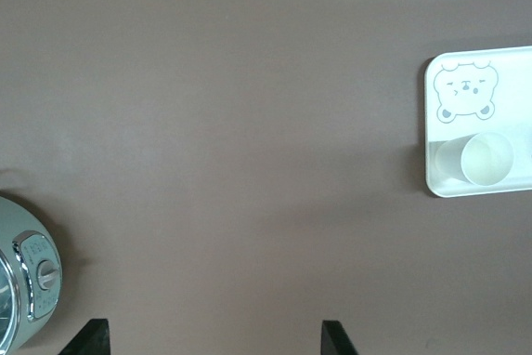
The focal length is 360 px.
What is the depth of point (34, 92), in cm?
53.9
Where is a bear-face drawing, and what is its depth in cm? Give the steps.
Pixel: (464, 87)
Edges: (438, 95), (493, 89)
Apparent span = sqrt((493 - 438)^2 + (95 - 89)^2) = 55 px
True span: about 8.7 cm
Distance from the camera = focal length * true span / apparent span = 360 * 8.7 / 55 = 56.9 cm
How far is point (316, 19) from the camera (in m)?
0.539
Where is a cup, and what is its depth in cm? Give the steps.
Pixel: (479, 158)
Edges: (474, 134), (474, 184)
Apparent span = 184 - 134 = 50 px
True span: about 6.8 cm
Distance from the camera = focal length * true span / apparent span = 360 * 6.8 / 50 = 49.0 cm
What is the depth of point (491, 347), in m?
0.621
